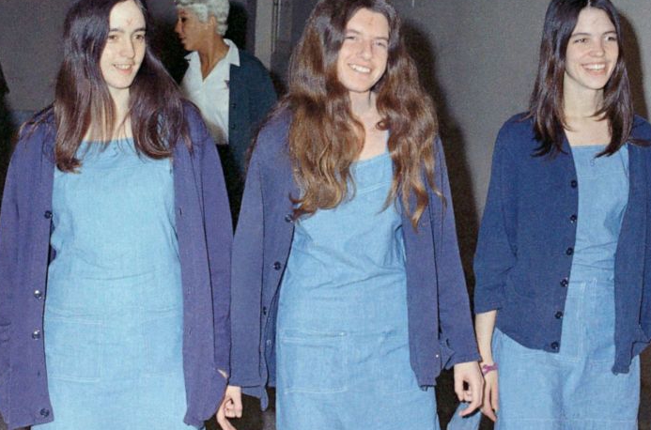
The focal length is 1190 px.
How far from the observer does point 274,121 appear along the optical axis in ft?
9.89

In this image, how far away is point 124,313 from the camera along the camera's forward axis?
2.84 m

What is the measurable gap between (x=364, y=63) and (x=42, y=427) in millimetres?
1189

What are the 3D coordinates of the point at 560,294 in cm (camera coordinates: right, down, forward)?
(61, 21, 312)

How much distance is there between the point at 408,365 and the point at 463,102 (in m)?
4.56

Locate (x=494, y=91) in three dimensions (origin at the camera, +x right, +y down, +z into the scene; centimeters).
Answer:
(97, -71, 685)

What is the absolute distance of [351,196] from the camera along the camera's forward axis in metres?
2.93

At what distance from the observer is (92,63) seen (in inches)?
114

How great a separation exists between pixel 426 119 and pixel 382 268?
401 millimetres

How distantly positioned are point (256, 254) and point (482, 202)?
432 cm

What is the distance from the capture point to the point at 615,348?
3149 mm

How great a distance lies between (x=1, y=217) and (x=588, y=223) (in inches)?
59.9

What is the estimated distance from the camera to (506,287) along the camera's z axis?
3252mm

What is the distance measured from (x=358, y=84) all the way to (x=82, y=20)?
0.70 meters

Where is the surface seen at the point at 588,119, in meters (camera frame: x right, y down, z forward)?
(0.73, -0.26, 3.29)

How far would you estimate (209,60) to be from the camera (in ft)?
19.9

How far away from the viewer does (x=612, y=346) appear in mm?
3161

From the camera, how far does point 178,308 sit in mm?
2904
